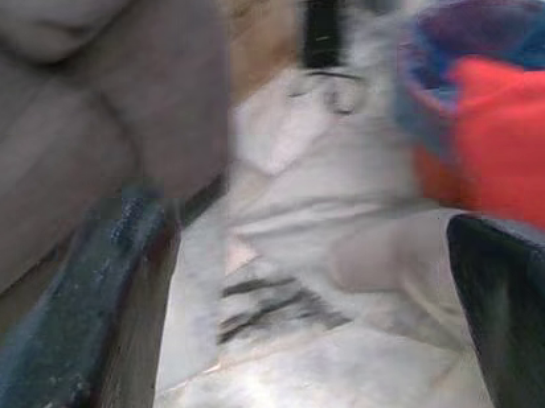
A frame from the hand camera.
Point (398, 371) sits 76.3 cm from the camera.
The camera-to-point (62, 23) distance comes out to 54.7 cm.
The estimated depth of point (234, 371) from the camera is 79.5 cm.
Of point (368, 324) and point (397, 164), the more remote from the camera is point (397, 164).
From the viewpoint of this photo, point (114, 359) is 6.2 cm away.
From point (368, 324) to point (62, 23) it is 57.4 cm.
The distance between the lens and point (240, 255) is 90.2 cm.
